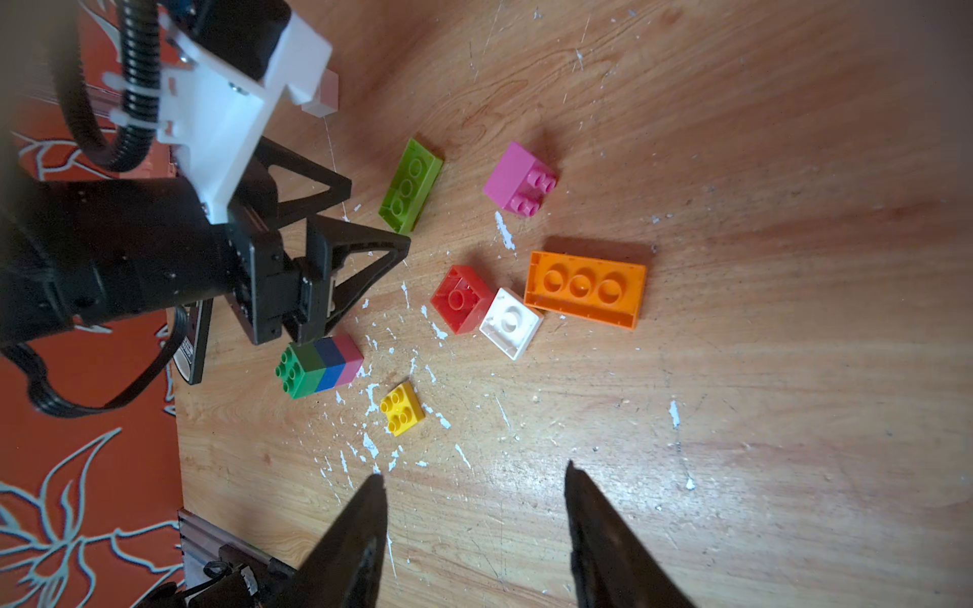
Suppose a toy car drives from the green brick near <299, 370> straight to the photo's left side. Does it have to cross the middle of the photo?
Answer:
no
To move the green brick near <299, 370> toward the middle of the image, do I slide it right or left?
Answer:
right
